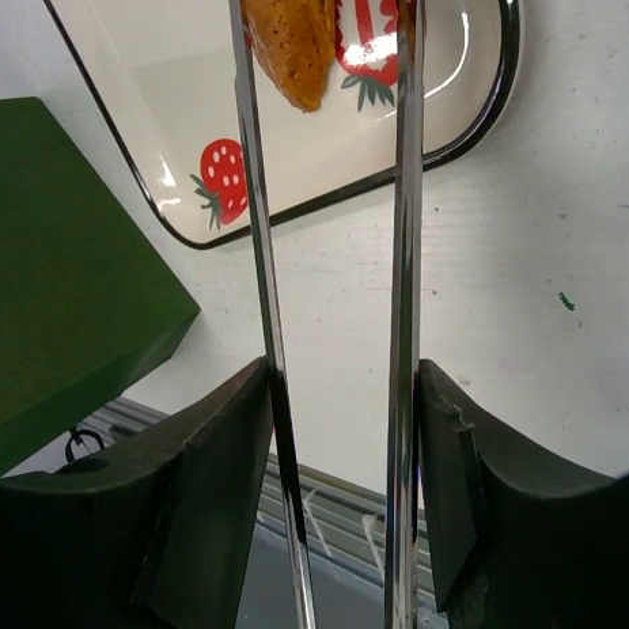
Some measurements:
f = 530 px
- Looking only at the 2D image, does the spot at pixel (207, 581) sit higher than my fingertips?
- No.
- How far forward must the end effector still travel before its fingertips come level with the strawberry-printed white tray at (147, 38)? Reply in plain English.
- Roughly 211 mm ahead of the tips.
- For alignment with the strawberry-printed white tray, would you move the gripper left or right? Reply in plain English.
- Pretty sure it's left.
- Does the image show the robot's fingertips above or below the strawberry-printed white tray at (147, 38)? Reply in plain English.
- The robot's fingertips appear below the strawberry-printed white tray at (147, 38) in the image.
